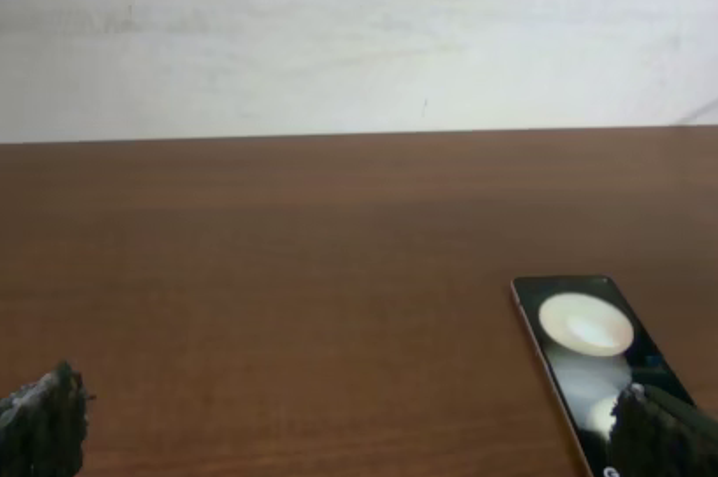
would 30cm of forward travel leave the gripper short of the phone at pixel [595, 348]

No.

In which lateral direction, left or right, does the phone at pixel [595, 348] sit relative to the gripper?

Right.

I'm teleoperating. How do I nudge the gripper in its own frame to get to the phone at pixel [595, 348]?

Right 13.9cm / down 14.8cm / forward 19.4cm.

